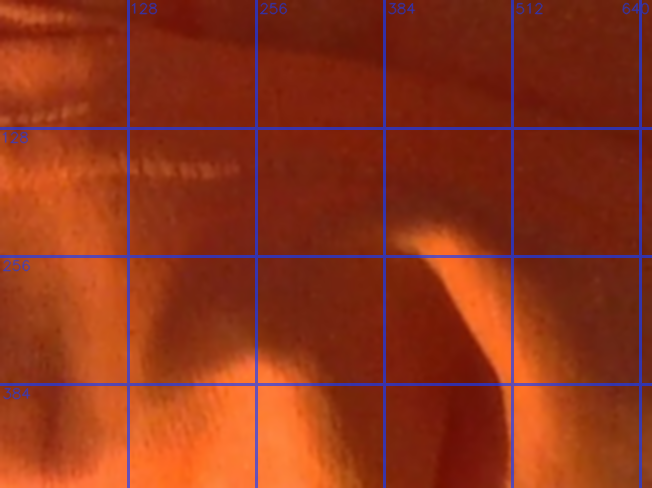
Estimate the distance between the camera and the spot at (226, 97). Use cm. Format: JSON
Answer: {"estimate_cm": 11.1}
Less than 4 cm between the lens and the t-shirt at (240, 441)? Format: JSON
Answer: {"estimate": false}
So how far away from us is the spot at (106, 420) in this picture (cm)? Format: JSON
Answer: {"estimate_cm": 10.7}
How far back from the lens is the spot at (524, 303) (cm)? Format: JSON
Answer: {"estimate_cm": 10.4}
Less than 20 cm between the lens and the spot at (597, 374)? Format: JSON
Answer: {"estimate": true}
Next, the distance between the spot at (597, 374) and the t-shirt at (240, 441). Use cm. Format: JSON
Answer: {"estimate_cm": 3.9}
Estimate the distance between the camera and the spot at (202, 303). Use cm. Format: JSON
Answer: {"estimate_cm": 10.6}
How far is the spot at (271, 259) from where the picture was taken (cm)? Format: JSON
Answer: {"estimate_cm": 10.7}
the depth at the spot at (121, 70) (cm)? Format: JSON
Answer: {"estimate_cm": 11.1}
